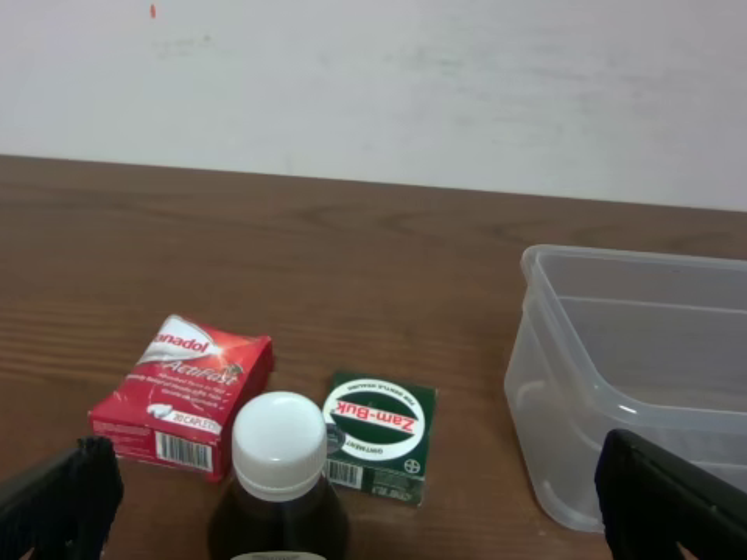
For it to be horizontally centred in the picture, the red box at (x=203, y=371) would have to travel to the right.
Relative to the gripper's fingertips, the more distant of the green Zam-Buk box at (x=378, y=409) and the dark bottle is the green Zam-Buk box.
In image terms, the vertical direction the white cap at (x=277, y=433) must move to reach the dark bottle is down.
With respect to the white cap at (x=277, y=433), the fingertips show up on the right side of the frame.
